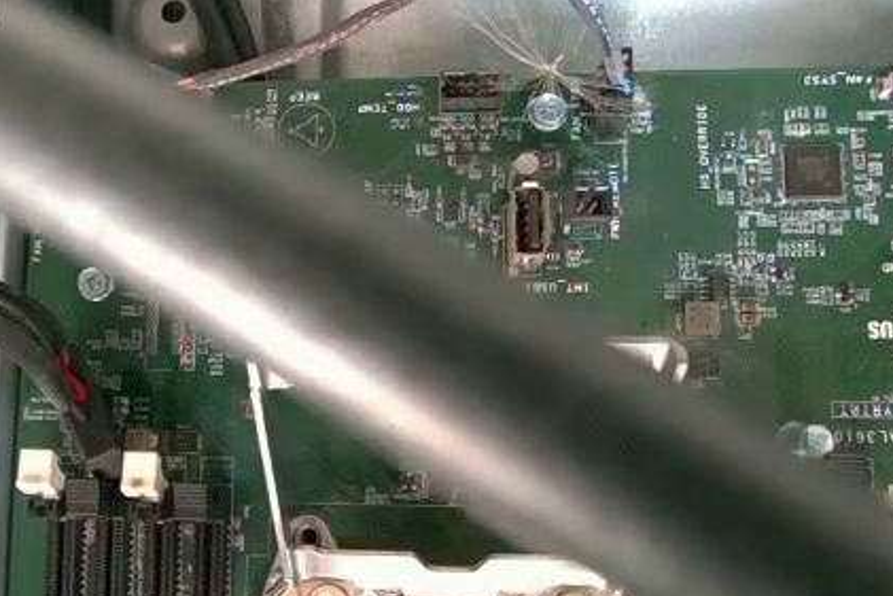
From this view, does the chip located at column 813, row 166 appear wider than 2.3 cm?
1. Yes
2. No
2. No
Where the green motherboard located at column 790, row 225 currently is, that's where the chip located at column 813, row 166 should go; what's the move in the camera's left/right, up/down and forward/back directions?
left 0.5 cm, down 1.2 cm and back 0.0 cm
